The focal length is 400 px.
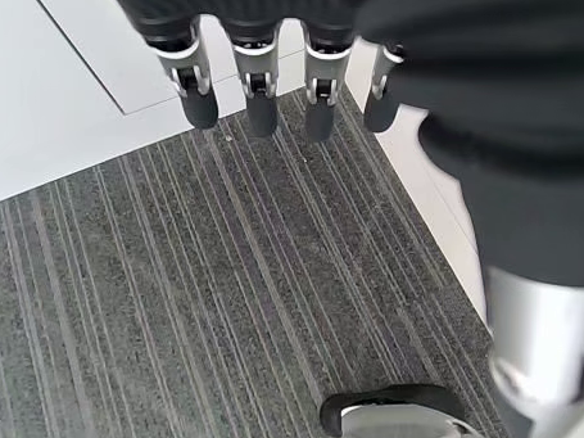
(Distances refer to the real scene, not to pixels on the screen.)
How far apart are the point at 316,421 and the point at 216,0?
0.598m

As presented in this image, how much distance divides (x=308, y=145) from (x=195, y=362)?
16.01 inches

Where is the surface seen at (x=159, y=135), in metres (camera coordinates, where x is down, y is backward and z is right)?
(-0.147, -0.728, -0.230)

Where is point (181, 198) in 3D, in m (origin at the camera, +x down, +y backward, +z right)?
(-0.036, -0.718, -0.190)

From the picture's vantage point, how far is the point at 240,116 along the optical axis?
769 mm

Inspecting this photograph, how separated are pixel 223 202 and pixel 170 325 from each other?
217 millimetres

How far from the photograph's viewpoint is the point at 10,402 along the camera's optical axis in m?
0.619

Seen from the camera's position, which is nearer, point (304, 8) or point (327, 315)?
point (304, 8)

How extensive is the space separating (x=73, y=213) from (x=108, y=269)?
0.123 metres

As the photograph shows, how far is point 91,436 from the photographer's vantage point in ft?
1.946

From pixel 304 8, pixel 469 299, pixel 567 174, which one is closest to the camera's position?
pixel 567 174

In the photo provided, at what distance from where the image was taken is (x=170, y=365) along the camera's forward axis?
61.9 centimetres

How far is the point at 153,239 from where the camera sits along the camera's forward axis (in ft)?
2.279

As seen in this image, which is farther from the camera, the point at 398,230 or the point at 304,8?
the point at 398,230

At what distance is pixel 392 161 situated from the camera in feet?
2.289

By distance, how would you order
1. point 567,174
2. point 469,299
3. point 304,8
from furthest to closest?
point 469,299 → point 304,8 → point 567,174

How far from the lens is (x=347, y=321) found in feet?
2.016

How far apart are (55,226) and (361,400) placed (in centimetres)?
57.0

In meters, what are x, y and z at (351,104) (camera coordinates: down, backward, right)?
(-0.217, -0.755, 0.114)

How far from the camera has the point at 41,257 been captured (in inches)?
27.41

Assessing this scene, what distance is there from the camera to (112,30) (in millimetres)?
469

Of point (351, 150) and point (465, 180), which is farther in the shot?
point (351, 150)

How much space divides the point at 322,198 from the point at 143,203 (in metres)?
0.312
